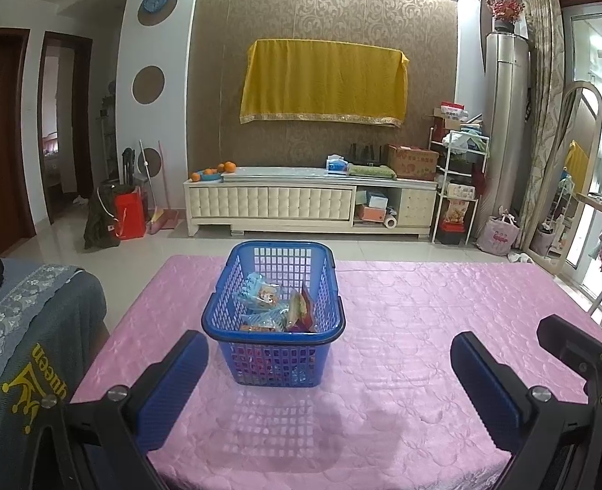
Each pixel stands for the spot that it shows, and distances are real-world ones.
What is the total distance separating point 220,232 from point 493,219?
77.94 inches

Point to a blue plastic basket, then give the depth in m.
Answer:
(274, 357), 0.344 m

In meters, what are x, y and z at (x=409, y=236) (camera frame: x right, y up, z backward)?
(0.799, 0.067, -1.999)

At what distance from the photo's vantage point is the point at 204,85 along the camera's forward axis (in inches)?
71.90

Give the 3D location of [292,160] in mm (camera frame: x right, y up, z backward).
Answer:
(-71, 630, -2078)

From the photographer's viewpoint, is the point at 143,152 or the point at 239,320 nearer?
the point at 239,320

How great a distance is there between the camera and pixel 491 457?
0.784ft

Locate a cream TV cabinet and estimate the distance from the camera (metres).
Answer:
(276, 203), 1.847 metres

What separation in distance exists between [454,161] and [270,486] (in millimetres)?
1993

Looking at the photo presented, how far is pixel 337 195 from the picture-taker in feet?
6.00

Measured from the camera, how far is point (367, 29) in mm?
1624

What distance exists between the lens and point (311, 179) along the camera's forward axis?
1.78 metres

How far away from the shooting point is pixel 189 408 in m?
0.34

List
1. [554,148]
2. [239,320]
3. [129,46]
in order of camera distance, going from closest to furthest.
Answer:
[239,320]
[554,148]
[129,46]

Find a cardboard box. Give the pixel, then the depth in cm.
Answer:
[412,161], 179.0 cm

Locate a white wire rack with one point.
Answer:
[459,197]

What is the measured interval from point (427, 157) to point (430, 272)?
1.37 metres

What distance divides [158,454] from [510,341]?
0.64 m

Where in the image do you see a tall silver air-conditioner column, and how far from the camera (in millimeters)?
[505,121], 1509 millimeters

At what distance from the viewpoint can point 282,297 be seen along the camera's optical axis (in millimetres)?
518

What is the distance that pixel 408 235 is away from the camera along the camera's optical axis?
2.01 m

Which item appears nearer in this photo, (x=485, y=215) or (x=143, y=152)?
(x=485, y=215)

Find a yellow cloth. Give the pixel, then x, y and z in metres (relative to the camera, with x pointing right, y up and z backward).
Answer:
(323,84), at (0.135, 1.113, -1.760)
